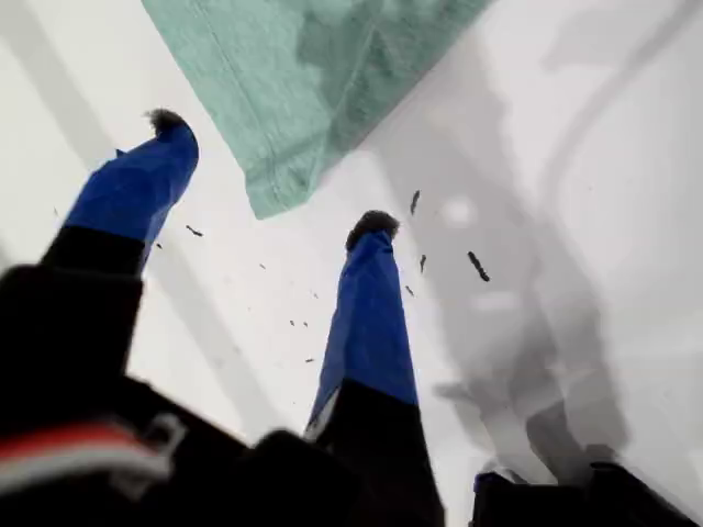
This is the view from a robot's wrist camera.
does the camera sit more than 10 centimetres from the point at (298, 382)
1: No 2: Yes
2
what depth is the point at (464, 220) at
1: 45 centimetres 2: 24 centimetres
2
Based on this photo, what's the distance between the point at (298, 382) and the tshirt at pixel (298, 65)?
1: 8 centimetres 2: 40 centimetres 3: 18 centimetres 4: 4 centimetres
3
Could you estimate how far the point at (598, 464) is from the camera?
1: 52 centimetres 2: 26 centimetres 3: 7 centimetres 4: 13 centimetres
2
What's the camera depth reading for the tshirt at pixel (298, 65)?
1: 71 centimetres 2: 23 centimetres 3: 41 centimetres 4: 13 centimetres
2
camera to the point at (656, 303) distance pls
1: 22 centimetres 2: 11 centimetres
1
